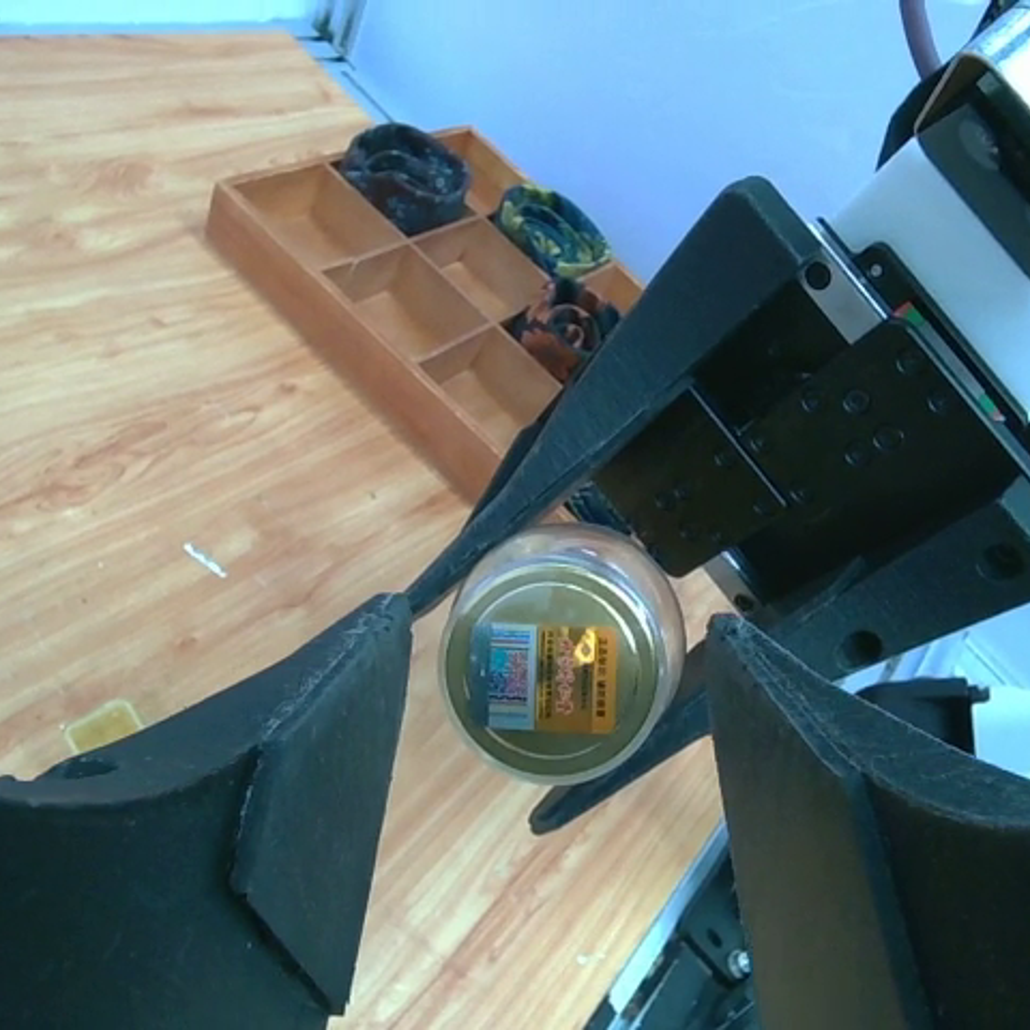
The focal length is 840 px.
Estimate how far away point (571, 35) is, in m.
0.691
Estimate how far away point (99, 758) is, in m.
0.078
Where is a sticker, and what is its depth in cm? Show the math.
Location: (543, 677)
Opposite edges: (476, 675), (617, 682)
Size in the image = sqrt((617 - 476)^2 + (682 - 675)^2) = 141 px
True size: about 2.4 cm
Depth = focal length * true size / size in the image = 840 * 2.4 / 141 = 14.3 cm
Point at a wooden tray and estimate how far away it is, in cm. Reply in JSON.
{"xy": [406, 312], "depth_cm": 59.2}
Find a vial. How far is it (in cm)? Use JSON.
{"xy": [563, 638], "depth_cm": 14.3}
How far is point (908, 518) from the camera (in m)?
0.182
